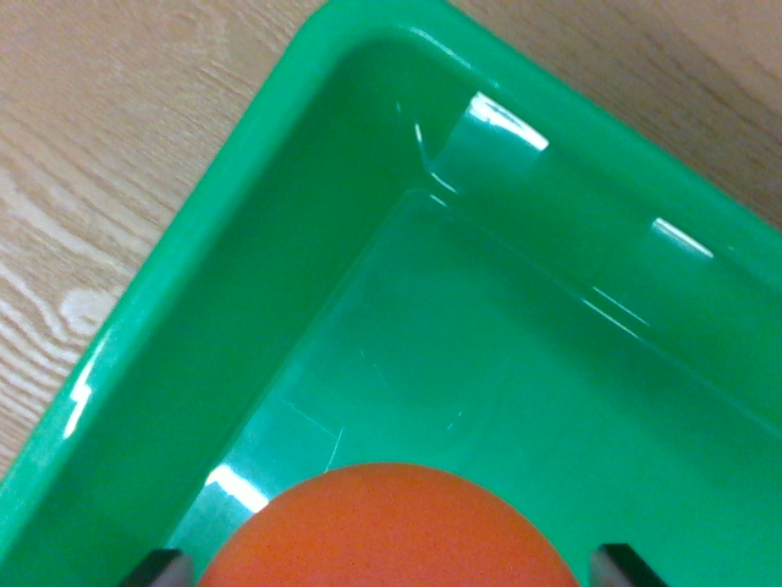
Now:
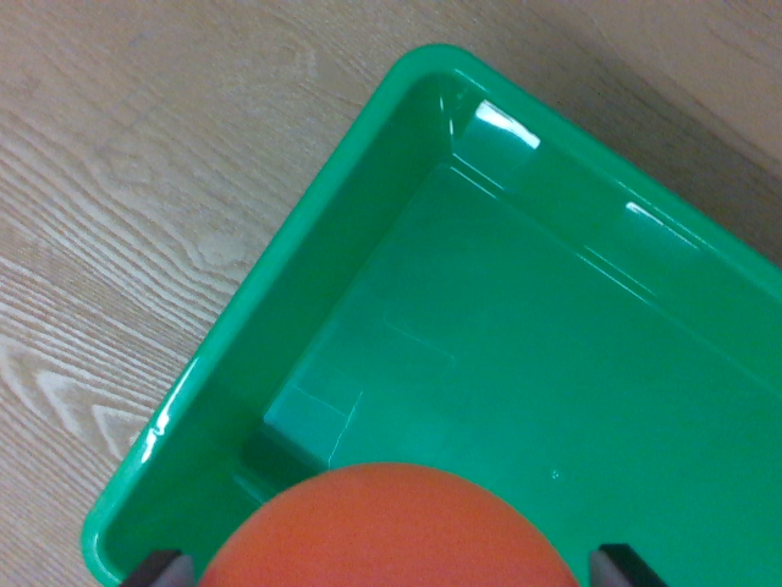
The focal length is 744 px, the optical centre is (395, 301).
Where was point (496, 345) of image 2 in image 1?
[496, 452]
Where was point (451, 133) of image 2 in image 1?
[423, 144]
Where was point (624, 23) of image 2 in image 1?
out of view
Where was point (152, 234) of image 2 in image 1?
out of view
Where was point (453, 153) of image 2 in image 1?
[430, 172]
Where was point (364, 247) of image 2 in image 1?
[297, 314]
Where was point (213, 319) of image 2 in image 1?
hidden
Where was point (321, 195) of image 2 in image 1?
[171, 261]
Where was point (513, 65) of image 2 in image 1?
[519, 40]
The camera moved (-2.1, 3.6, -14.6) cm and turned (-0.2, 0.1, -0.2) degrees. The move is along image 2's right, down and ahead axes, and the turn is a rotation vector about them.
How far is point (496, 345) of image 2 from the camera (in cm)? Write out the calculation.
Match in image 1: (496, 452)
Lens distortion: small
With the camera's turn undone = (496, 452) rotated by (0.2, -0.1, 0.2) degrees = (494, 450)
Shift in y = 450 − 345 = 105 px
Pixels from centre = 450 − 301 = 149 px
Depth = (focal length × move down − pixels from centre × move ahead) / shift = (744 × 3.6 − 149 × (-14.6)) / 105 = (2678.4 − (-2175.4)) / 105 = 4853.8 / 105 = 46.2 cm
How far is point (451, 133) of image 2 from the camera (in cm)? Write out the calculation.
Match in image 1: (423, 144)
Lens distortion: small
With the camera's turn undone = (423, 144) rotated by (0.2, -0.1, 0.2) degrees = (422, 141)
Shift in x = 422 − 451 = -29 px
Pixels from centre = 422 − 395 = 27 px
Depth = (focal length × move right − pixels from centre × move ahead) / shift = (744 × (-2.1) − 27 × (-14.6)) / (-29) = (-1562.4 − (-394.2)) / (-29) = -1168.2 / (-29) = 40.3 cm
